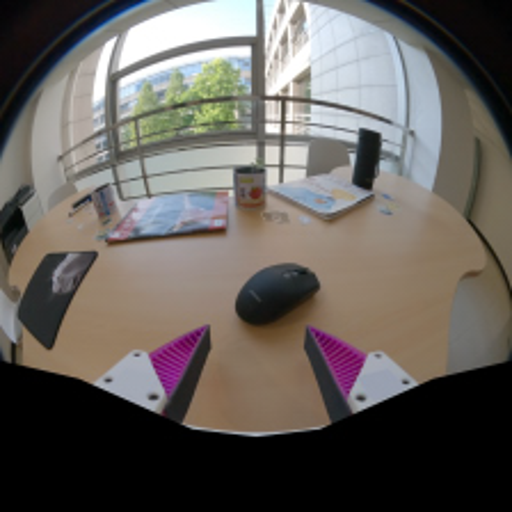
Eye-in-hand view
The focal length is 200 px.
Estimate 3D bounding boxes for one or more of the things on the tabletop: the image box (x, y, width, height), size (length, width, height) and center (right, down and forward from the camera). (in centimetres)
black computer mouse: [235, 263, 85, 62]; [10.0, 5.1, 3.7]; [2.5, 4.5, 23.2] cm

